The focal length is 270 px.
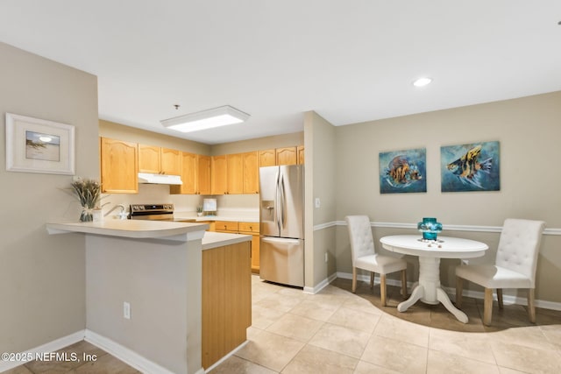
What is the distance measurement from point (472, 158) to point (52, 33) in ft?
14.0

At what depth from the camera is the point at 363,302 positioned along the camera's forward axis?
3188 millimetres

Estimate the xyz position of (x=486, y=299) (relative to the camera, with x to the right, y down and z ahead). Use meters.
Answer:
(1.97, 1.08, 2.56)

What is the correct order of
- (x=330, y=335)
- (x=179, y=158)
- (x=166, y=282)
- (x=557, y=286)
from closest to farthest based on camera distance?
1. (x=166, y=282)
2. (x=330, y=335)
3. (x=557, y=286)
4. (x=179, y=158)

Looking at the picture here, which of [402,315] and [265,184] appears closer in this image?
[402,315]

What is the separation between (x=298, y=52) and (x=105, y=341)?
111 inches

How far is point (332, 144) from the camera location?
4164mm

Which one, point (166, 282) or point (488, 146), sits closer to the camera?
point (166, 282)

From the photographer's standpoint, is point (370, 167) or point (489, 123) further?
point (370, 167)

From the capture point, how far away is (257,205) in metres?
5.26

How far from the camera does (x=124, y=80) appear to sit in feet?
8.43

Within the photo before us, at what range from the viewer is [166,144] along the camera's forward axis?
4688 millimetres

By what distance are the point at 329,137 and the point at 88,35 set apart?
9.89 feet

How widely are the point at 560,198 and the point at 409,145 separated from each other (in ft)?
5.36

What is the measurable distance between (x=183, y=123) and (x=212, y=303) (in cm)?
250

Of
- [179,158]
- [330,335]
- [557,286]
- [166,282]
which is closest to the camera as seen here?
[166,282]

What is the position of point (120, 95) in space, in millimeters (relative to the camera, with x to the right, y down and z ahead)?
(-1741, -1002, 2928)

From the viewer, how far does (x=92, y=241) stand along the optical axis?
2363 millimetres

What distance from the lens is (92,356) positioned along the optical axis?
83.7 inches

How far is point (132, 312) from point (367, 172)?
3341mm

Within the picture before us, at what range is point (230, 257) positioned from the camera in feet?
7.12

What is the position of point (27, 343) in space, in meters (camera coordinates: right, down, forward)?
(-1.93, 1.20, 2.05)

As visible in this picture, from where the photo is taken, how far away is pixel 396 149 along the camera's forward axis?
381cm
